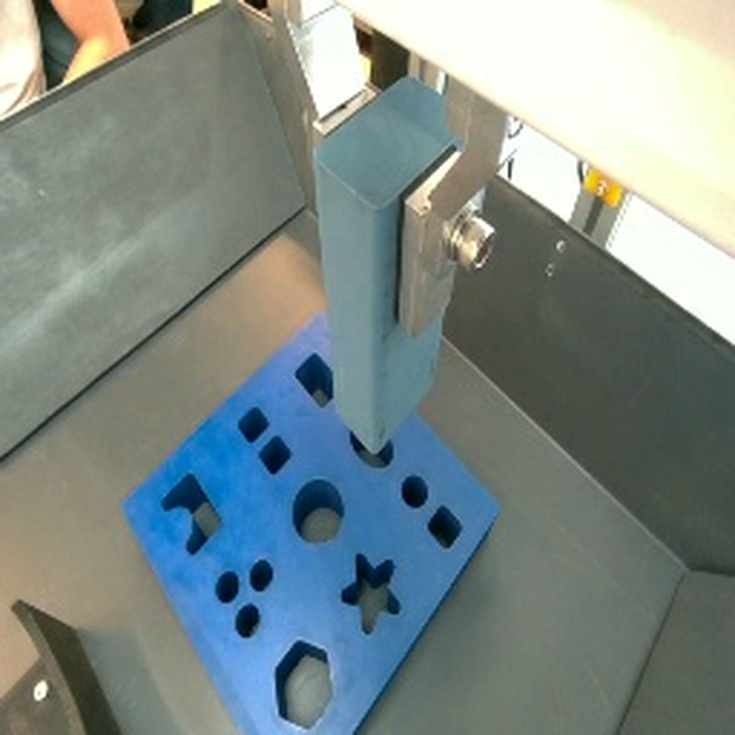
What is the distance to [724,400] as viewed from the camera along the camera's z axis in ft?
1.065

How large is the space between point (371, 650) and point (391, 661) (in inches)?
0.61

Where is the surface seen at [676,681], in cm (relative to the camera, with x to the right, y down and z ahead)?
(24.0, 17.9, 33.7)

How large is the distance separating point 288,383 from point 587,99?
1.236 feet

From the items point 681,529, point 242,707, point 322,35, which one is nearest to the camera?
point 322,35

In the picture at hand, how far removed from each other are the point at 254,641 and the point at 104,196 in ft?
1.261

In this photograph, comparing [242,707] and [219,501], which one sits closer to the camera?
[242,707]

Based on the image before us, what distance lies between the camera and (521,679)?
360 mm

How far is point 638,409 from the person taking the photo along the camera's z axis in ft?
1.229

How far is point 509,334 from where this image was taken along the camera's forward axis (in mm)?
445

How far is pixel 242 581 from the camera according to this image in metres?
0.348

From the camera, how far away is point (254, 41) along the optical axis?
548mm

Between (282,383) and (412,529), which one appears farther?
(282,383)

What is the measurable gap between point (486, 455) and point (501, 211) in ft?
0.581

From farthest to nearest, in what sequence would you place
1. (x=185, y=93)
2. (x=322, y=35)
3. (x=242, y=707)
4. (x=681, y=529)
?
(x=185, y=93) → (x=681, y=529) → (x=242, y=707) → (x=322, y=35)

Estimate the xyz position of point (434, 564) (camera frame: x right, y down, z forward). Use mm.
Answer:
(59, 116, 351)

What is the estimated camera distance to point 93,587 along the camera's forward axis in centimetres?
39.5

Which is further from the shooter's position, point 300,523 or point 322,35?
point 300,523

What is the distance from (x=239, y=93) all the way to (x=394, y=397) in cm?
47.8

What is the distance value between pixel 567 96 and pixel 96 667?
0.447 m

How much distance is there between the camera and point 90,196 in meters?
0.475

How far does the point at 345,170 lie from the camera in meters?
0.116

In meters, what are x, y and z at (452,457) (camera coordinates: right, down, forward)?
(0.081, 0.059, 0.390)
